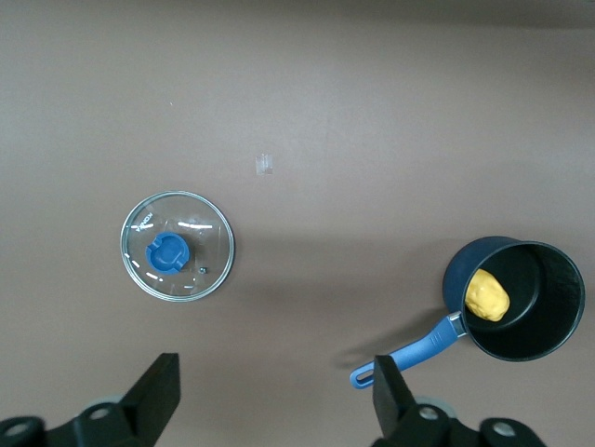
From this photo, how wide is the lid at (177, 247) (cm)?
I'd estimate 17.2 centimetres.

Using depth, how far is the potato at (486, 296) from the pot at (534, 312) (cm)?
approx 11.1 centimetres

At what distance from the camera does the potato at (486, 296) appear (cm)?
It's about 51.2 centimetres away.

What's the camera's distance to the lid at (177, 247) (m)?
0.504 metres from the camera.

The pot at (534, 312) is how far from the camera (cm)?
Depth: 55.6 centimetres.

